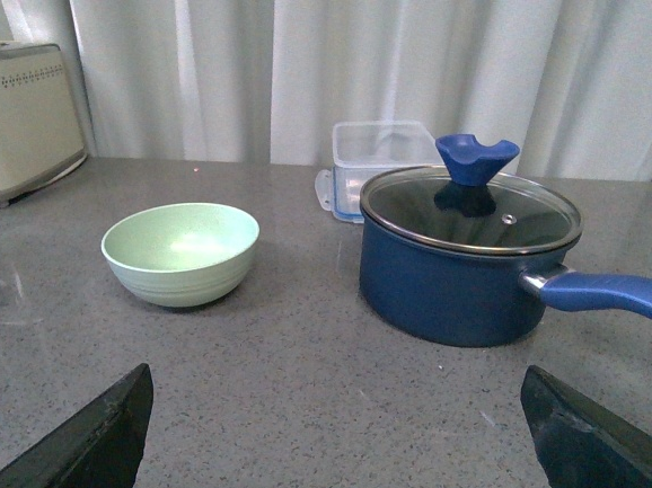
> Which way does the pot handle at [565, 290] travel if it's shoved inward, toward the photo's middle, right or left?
Left.
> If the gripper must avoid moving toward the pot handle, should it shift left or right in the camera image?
Left.
